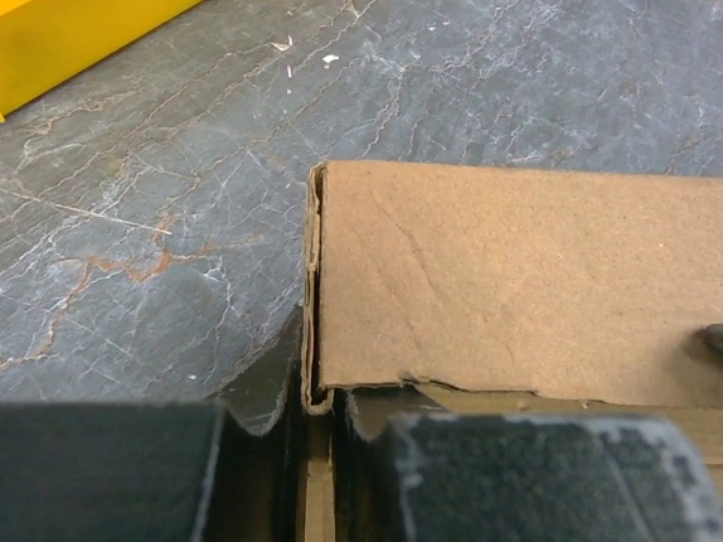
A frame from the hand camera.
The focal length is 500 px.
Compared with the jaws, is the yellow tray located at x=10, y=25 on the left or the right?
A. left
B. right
A
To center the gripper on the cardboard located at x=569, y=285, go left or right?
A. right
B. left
A
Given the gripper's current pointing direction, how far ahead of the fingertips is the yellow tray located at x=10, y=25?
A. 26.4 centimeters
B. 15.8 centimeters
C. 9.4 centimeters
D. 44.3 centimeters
C
